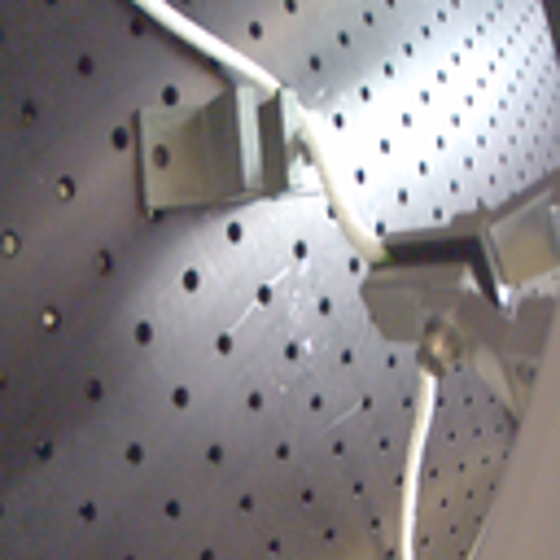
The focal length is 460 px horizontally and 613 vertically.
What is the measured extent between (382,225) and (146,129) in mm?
136

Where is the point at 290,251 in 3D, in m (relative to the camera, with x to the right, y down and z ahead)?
(0.003, -0.011, 0.208)

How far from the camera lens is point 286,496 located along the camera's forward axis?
0.689ft

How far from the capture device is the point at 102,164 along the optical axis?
15.7 cm

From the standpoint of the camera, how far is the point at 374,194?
23.8 centimetres

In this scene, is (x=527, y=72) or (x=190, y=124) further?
(x=527, y=72)

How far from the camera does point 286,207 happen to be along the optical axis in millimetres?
206

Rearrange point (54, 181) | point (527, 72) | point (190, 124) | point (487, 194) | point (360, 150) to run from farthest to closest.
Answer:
point (527, 72), point (487, 194), point (360, 150), point (190, 124), point (54, 181)

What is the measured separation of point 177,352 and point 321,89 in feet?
0.380

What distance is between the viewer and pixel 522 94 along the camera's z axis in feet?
1.127

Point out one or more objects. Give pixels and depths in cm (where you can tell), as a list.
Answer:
- cable (334,194)
- fixture (207,155): 17.7 cm

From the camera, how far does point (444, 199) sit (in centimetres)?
27.5

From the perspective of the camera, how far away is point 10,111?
13.7 centimetres

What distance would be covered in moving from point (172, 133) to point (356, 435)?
0.481 ft

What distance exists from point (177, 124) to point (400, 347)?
15.4 centimetres

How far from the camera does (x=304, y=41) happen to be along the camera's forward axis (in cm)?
20.9

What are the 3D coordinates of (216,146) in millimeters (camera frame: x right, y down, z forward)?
(-26, -39, 172)

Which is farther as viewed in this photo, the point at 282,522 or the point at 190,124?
the point at 282,522
